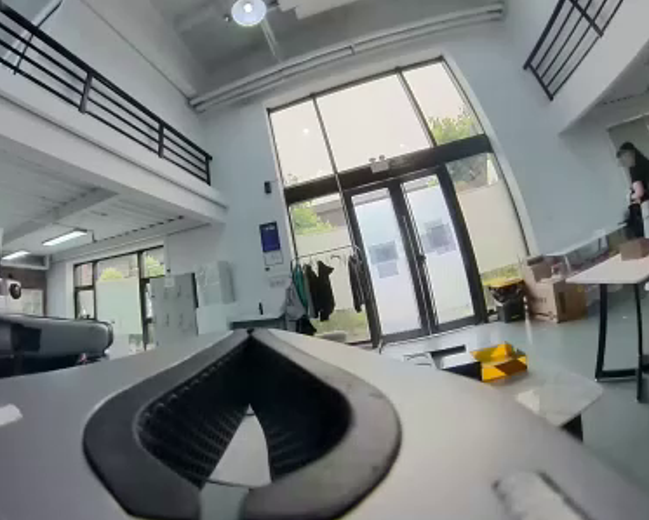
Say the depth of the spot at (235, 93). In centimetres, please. 376.4 cm, roughly.
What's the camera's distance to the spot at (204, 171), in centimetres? Close to 391.0 cm.
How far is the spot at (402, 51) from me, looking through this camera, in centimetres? Approximately 376.1 cm.
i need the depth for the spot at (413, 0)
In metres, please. About 3.566 m.
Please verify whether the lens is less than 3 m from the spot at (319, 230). no
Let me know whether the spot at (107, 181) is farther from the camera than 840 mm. yes
